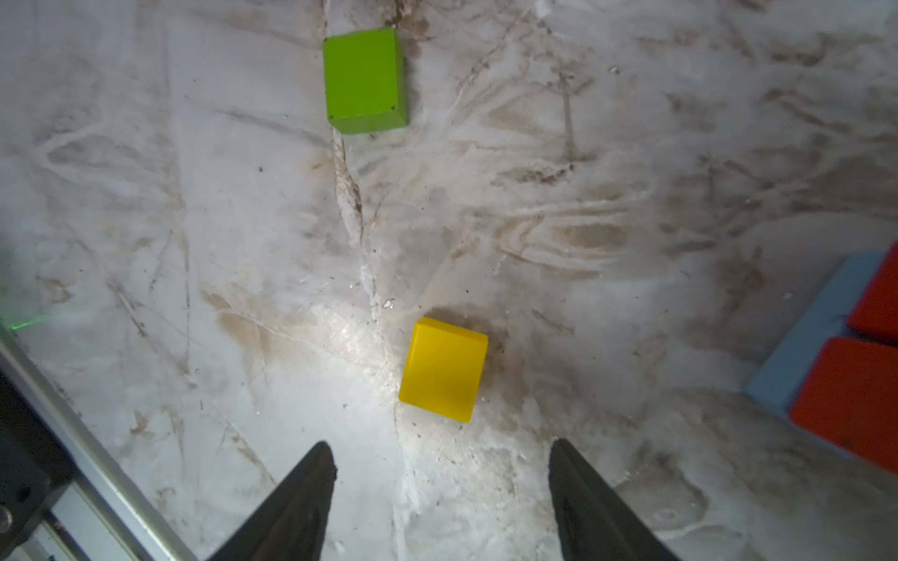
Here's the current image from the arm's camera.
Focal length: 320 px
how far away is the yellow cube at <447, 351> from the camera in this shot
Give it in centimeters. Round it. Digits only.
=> 12
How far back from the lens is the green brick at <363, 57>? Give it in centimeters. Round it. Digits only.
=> 12
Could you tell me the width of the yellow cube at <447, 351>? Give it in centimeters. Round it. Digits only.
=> 3
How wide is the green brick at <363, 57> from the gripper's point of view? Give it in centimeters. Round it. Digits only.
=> 3
